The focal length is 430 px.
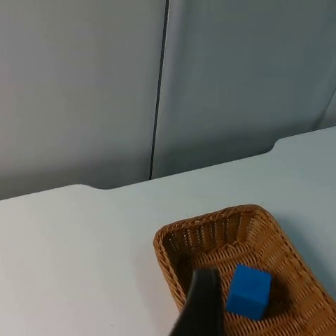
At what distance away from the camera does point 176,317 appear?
601 millimetres

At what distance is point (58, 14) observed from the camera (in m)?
0.56

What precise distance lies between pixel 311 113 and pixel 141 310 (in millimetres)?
567

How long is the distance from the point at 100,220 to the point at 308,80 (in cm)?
47.9

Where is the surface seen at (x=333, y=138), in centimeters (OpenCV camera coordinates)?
(35.5, -6.2, 91.0)

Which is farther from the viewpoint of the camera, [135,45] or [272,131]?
[272,131]

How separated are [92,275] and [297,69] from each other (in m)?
0.52

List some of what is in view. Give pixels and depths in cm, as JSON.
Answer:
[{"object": "cube", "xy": [249, 292], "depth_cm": 56.6}, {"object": "basket", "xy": [166, 255], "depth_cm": 59.3}]

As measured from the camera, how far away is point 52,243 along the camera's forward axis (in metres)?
0.67

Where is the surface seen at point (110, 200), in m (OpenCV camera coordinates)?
(-0.099, 0.055, 0.739)

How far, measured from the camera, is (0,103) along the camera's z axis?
632mm

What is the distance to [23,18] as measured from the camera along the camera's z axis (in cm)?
54.7

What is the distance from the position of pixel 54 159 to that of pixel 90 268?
210 mm

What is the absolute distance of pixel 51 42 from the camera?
1.915ft

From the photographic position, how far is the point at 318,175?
82.8 centimetres

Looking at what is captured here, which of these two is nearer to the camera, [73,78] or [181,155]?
[73,78]

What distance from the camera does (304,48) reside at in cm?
76.2
